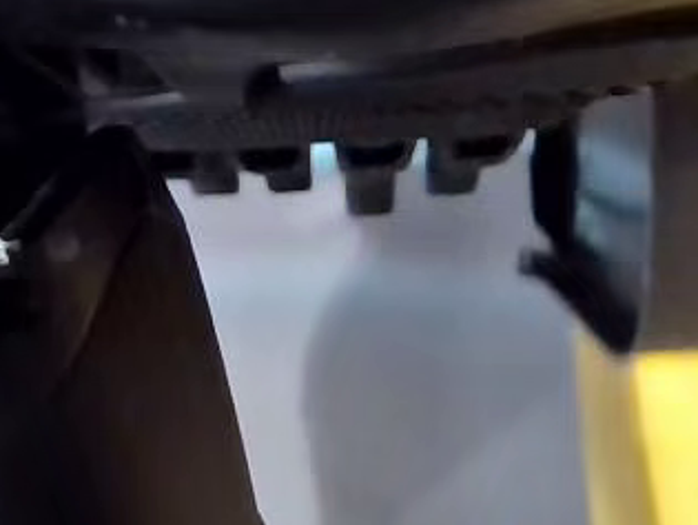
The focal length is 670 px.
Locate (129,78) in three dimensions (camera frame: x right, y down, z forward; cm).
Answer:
(-2.2, -1.9, 6.5)

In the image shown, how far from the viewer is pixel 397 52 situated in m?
0.063

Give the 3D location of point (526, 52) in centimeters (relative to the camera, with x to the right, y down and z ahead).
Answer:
(1.8, -2.2, 7.1)

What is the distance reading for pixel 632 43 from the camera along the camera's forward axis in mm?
68

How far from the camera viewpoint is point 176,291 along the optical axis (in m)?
0.077

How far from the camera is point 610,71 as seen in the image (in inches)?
2.87

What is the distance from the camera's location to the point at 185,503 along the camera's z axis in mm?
76

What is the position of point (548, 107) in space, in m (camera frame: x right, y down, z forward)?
(0.023, -0.019, 0.083)

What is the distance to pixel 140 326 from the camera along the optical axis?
69 millimetres

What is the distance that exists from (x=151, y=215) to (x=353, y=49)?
29 millimetres

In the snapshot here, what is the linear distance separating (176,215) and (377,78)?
1.14 inches

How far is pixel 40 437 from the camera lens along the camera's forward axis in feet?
0.188

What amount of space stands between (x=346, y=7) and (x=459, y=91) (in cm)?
2.4

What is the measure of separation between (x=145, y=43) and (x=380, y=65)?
2.4 centimetres

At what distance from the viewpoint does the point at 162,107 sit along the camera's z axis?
7.0cm

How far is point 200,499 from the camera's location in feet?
0.260
